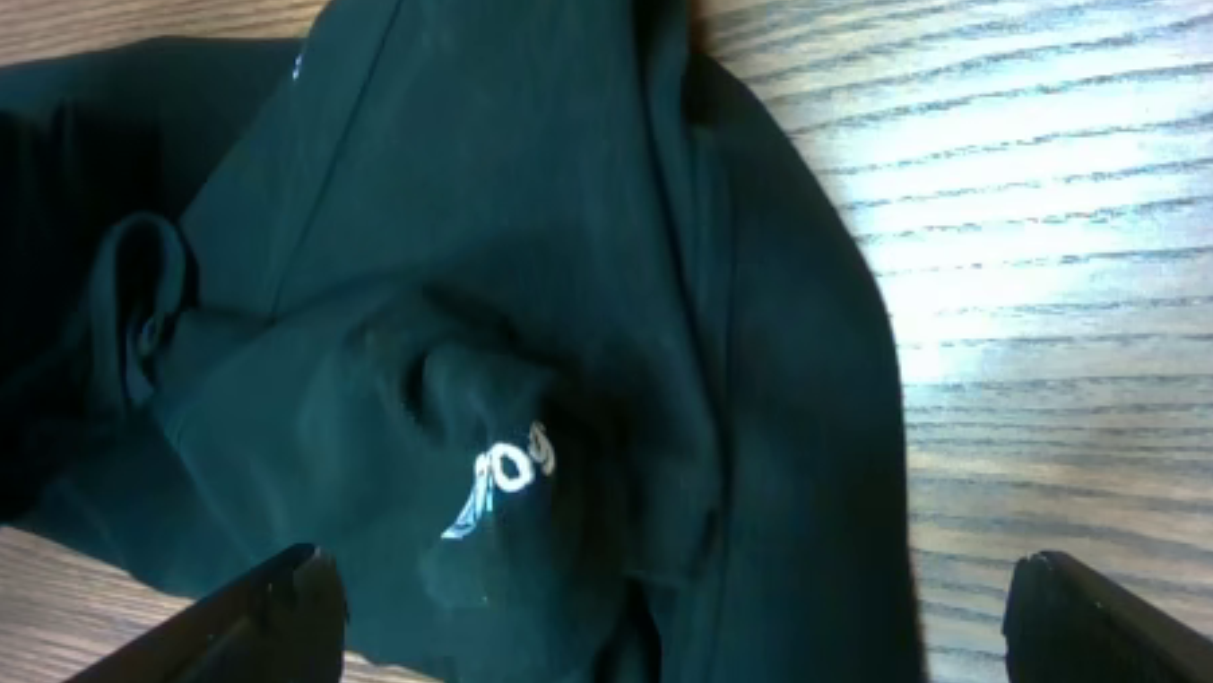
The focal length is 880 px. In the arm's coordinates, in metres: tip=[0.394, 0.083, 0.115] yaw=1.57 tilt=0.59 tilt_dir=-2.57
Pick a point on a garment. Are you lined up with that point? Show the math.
Garment: pixel (264, 310)
Spot straight below the gripper: (839, 456)
Error right in the picture ≈ -0.163 m
Error up in the picture ≈ 0.033 m
Picture right, in the arm's axes = (cos(yaw), sin(yaw)) = (cos(1.57), sin(1.57)) = (0.001, 1.000)
Picture up, in the arm's axes = (-sin(yaw), cos(yaw)) = (-1.000, 0.001)
Move = error right × picture right + error up × picture up = -0.163 × (0.001, 1.000) + 0.033 × (-1.000, 0.001) = (-0.033, -0.163) m
New position = tip + move = (0.394, 0.083) + (-0.033, -0.163) = (0.361, -0.080) m
Distance to move = √((-0.033)² + (-0.163)²) = 0.166 m
Lined up (within 0.02 m)? 0.166 ≥ 0.02, so no
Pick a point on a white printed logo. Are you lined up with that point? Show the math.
White printed logo: pixel (509, 466)
Spot straight below the gripper: (839, 456)
Error right in the picture ≈ -0.053 m
Error up in the picture ≈ 0.003 m
Picture right, in the arm's axes = (cos(yaw), sin(yaw)) = (cos(1.57), sin(1.57)) = (0.001, 1.000)
Picture up, in the arm's axes = (-sin(yaw), cos(yaw)) = (-1.000, 0.001)
Move = error right × picture right + error up × picture up = -0.053 × (0.001, 1.000) + 0.003 × (-1.000, 0.001) = (-0.003, -0.053) m
New position = tip + move = (0.394, 0.083) + (-0.003, -0.053) = (0.391, 0.030) m
Distance to move = √((-0.003)² + (-0.053)²) = 0.053 m
Lined up (within 0.02 m)? 0.053 ≥ 0.02, so no
